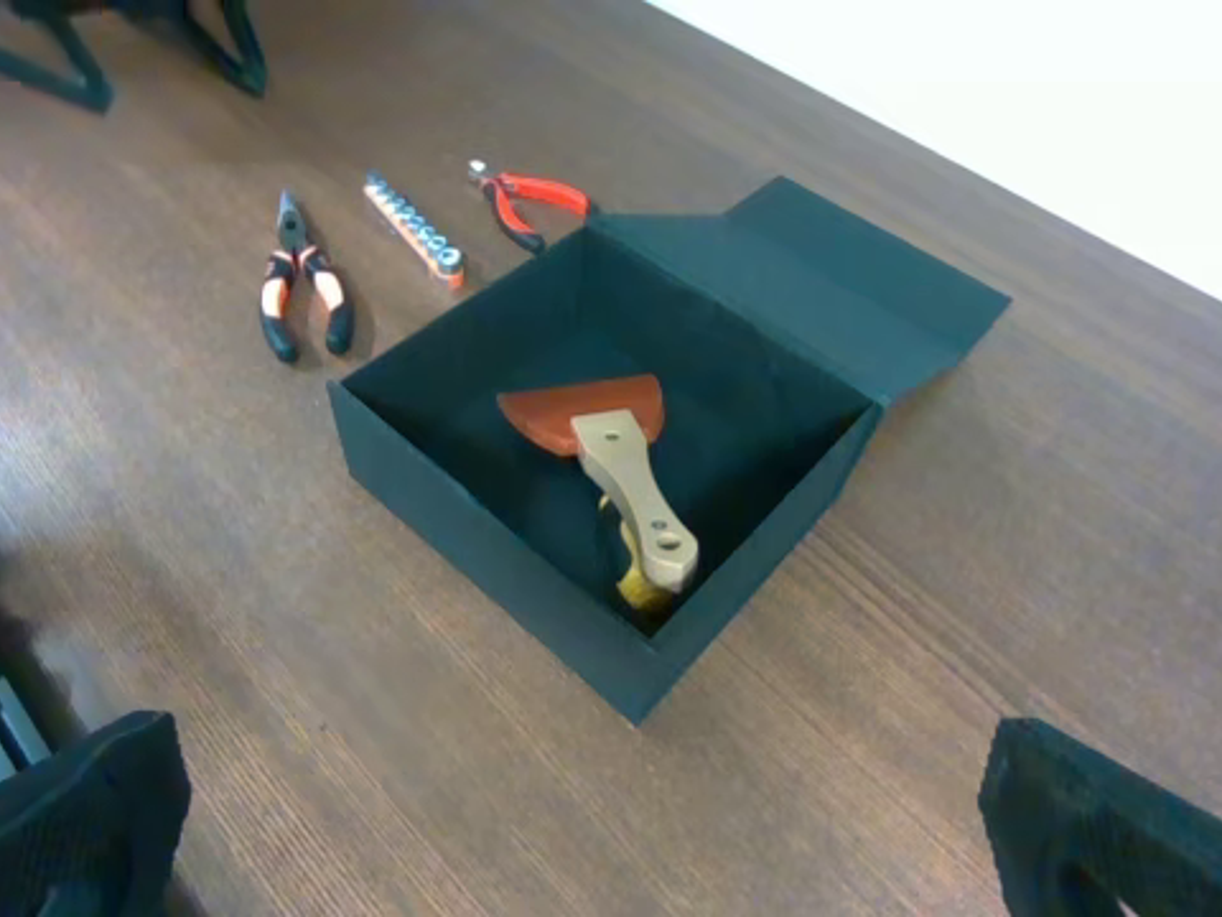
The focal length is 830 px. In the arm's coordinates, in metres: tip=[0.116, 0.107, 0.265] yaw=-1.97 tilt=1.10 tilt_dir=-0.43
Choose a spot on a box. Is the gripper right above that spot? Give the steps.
Box: at (538, 574)
Going straight down, the gripper lands: below the picture
Error right in the picture: about -0.005 m
Error up in the picture: about 0.143 m
Picture right, in the arm's axes = (cos(yaw), sin(yaw)) = (cos(-1.97), sin(-1.97)) = (-0.389, -0.921)
Picture up, in the arm's axes = (-sin(yaw), cos(yaw)) = (0.921, -0.389)
Move = error right * picture right + error up * picture up = -0.005 * (-0.389, -0.921) + 0.143 * (0.921, -0.389) = (0.134, -0.051) m
New position = tip + move = (0.116, 0.107) + (0.134, -0.051) = (0.250, 0.056) m
Length of the move = sqrt(0.134^2 + (-0.051)^2) = 0.143 m
Lined up (within 0.02 m)? 0.143 >= 0.02, so no
